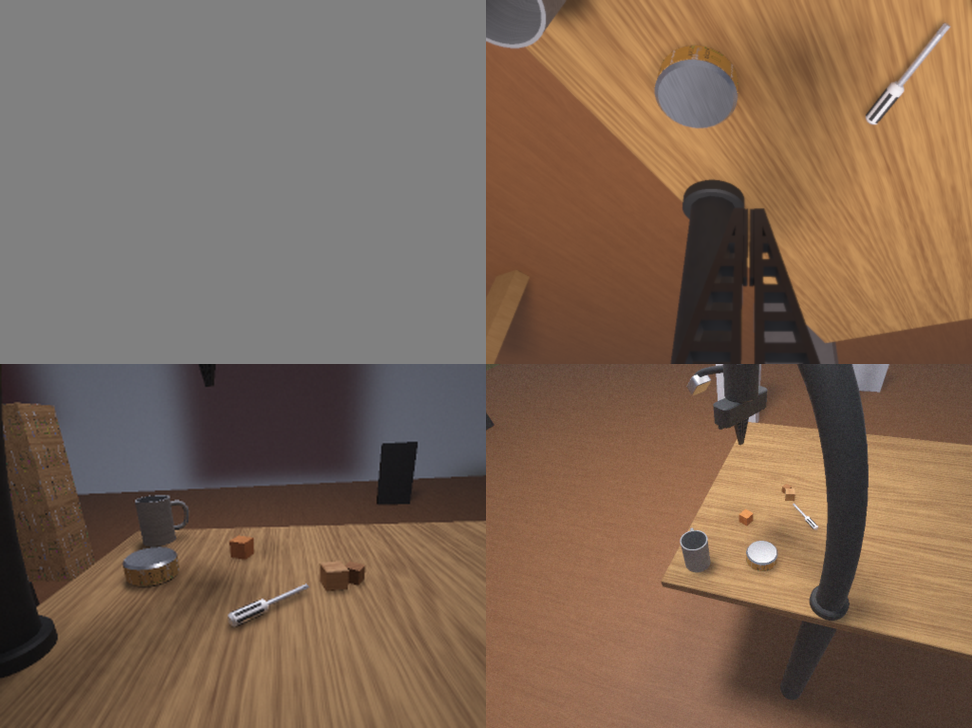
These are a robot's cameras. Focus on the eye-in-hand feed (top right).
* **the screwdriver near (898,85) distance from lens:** 41.0 centimeters
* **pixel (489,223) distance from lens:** 188.0 centimeters
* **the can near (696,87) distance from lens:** 39.5 centimeters
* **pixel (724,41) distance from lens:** 39.5 centimeters
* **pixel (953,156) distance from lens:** 49.9 centimeters
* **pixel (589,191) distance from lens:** 168.5 centimeters
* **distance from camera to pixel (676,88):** 39.7 centimeters
